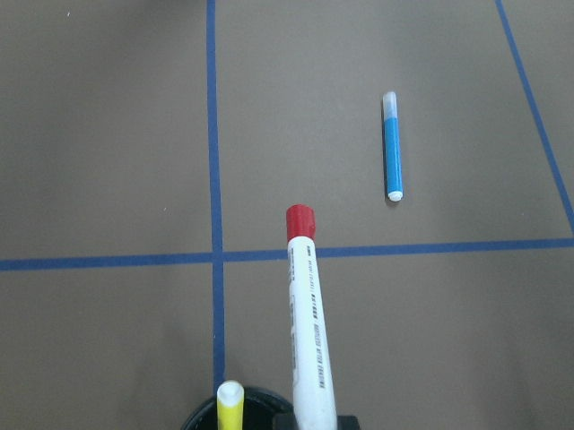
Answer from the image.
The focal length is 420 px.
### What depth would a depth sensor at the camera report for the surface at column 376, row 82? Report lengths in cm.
Approximately 50.2 cm.

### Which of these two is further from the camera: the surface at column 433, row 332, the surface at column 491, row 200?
The surface at column 491, row 200 is further away.

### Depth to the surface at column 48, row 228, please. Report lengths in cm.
Looks like 38.4 cm.

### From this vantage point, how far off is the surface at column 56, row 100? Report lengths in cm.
Around 43.4 cm.

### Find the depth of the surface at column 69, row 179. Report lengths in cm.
Somewhere near 40.5 cm.

